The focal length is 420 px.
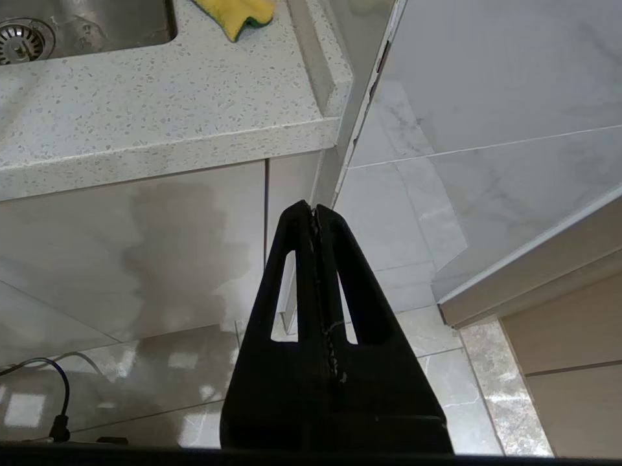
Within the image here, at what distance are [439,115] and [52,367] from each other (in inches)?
49.66

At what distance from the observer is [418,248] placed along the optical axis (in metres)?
0.715

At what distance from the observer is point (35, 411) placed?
110.5 centimetres

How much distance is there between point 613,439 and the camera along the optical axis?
3.181 feet

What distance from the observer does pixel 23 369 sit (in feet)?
3.715

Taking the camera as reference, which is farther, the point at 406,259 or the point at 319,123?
the point at 406,259

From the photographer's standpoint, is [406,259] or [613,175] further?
[406,259]

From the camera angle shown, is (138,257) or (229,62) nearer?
(229,62)

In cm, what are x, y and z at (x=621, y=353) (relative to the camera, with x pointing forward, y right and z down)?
(88.6, 61.8, 24.2)

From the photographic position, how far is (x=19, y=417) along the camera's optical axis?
3.597 feet

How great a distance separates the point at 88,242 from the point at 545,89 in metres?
0.488

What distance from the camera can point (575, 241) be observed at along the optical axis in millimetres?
732

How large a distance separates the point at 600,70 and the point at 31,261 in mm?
618

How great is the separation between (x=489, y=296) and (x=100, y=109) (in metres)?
0.926

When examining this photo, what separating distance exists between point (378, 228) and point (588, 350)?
0.695 m

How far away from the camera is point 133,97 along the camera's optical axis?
0.321 m

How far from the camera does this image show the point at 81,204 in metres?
0.395

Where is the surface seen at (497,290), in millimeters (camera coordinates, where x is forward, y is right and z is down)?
(963, 410, 130)

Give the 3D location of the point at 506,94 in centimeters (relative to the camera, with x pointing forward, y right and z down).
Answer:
(34.8, 15.6, -11.1)

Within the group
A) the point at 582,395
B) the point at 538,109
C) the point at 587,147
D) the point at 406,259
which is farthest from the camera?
the point at 582,395

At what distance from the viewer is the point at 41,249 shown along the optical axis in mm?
464

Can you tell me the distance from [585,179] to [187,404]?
1.084 meters

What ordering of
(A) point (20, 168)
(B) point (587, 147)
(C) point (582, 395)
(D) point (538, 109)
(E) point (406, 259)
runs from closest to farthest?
(A) point (20, 168)
(D) point (538, 109)
(B) point (587, 147)
(E) point (406, 259)
(C) point (582, 395)
